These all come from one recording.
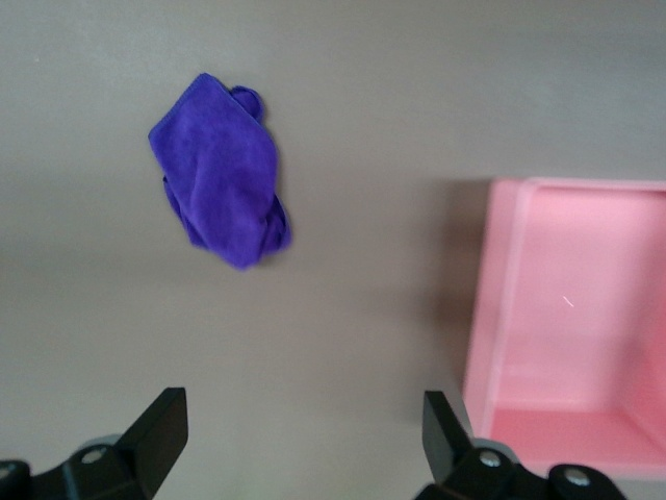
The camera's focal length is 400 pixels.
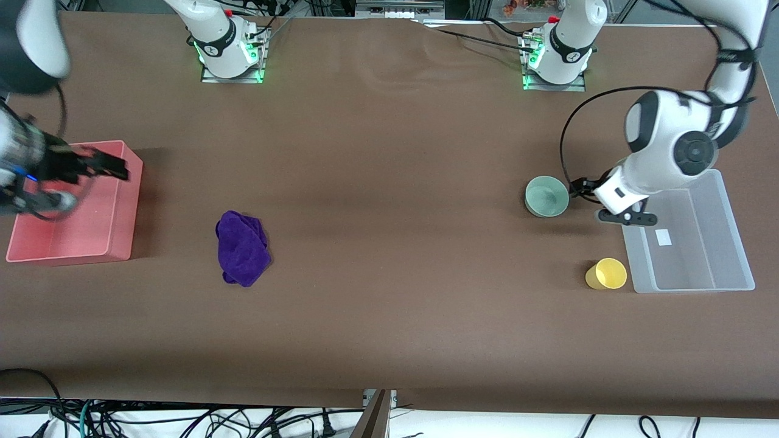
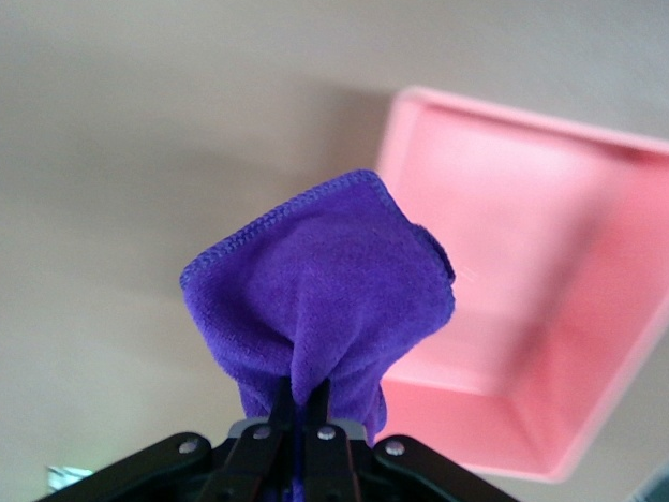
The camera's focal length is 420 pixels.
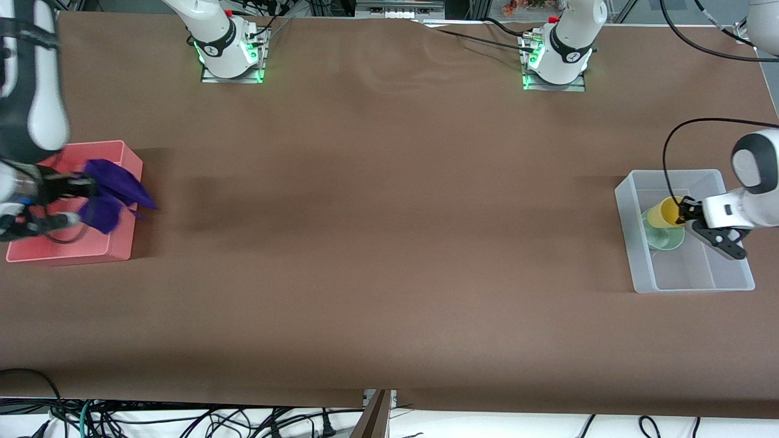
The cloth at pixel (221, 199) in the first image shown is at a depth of 43.6 centimetres.
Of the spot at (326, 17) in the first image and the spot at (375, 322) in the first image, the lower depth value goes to the spot at (326, 17) in the first image.
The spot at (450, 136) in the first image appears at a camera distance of 44.1 centimetres.
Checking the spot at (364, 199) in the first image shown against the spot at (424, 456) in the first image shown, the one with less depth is the spot at (364, 199) in the first image shown.
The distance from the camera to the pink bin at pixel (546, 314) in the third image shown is 43.8 centimetres.
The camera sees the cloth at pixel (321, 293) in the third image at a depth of 15.8 centimetres.
